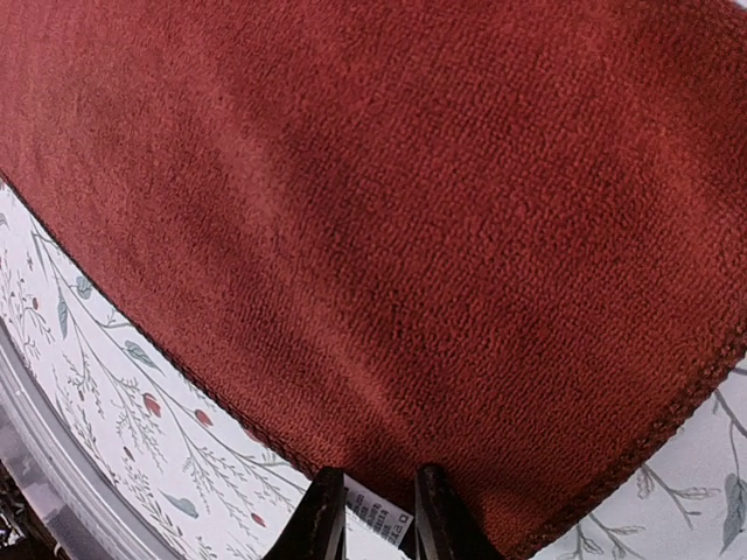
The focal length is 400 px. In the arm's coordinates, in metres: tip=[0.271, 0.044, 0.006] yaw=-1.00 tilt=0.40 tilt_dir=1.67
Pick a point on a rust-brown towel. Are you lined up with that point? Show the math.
Rust-brown towel: pixel (439, 230)
Where the gripper would land: (382, 477)
Offset right in the image ≈ 0.012 m
Offset up in the image ≈ 0.063 m
Image right, in the arm's axes = (cos(yaw), sin(yaw)) = (cos(-1.00), sin(-1.00)) = (0.540, -0.841)
Image up, in the arm's axes = (-sin(yaw), cos(yaw)) = (0.841, 0.540)
Move = offset right × image right + offset up × image up = 0.012 × (0.540, -0.841) + 0.063 × (0.841, 0.540) = (0.059, 0.024) m
New position = tip + move = (0.271, 0.044) + (0.059, 0.024) = (0.330, 0.068) m
Length of the move = √(0.059² + 0.024²) = 0.064 m
Lined up (within 0.02 m)? 0.064 ≥ 0.02, so no
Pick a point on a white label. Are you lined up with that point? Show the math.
White label: pixel (379, 513)
Where the gripper would land: (382, 477)
Offset right in the image ≈ 0.000 m
Offset up in the image ≈ -0.013 m
Image right, in the arm's axes = (cos(yaw), sin(yaw)) = (cos(-1.00), sin(-1.00)) = (0.540, -0.841)
Image up, in the arm's axes = (-sin(yaw), cos(yaw)) = (0.841, 0.540)
Move = offset right × image right + offset up × image up = 0.000 × (0.540, -0.841) + (-0.013) × (0.841, 0.540) = (-0.011, -0.007) m
New position = tip + move = (0.271, 0.044) + (-0.011, -0.007) = (0.260, 0.037) m
Length of the move = √((-0.011)² + (-0.007)²) = 0.013 m
Lined up (within 0.02 m)? 0.013 < 0.02, so yes
